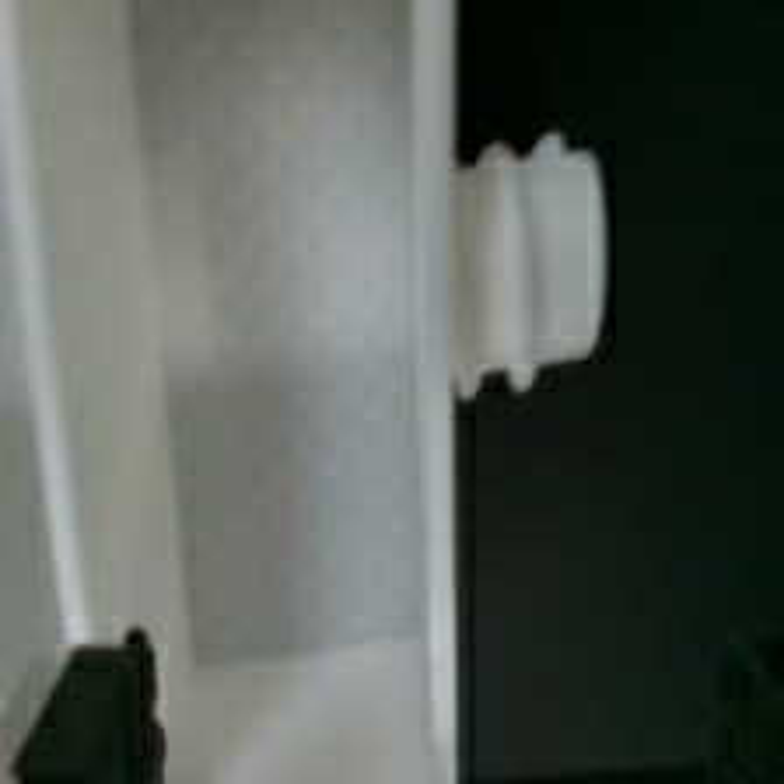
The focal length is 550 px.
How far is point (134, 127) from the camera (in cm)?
11.8
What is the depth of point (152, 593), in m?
0.13
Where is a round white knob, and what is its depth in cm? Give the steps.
Position in the image: (526, 253)
Opposite edges: (453, 266), (607, 266)
Size in pixels = 607 − 453 = 154 px
Physical size ≈ 2.7 cm
Distance = focal length × physical size / size in pixels = 550 × 2.7 / 154 = 9.6 cm
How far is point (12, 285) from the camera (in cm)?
12.3
